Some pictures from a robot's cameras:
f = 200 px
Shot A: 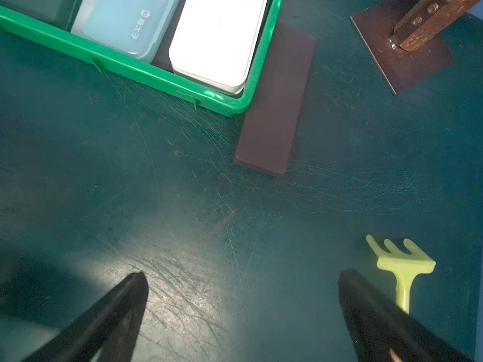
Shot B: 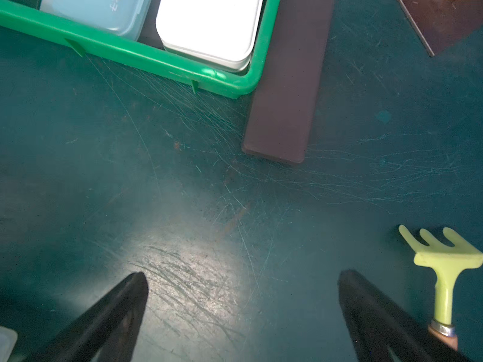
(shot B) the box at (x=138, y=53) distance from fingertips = 18.3 centimeters
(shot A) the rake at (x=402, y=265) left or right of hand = Right
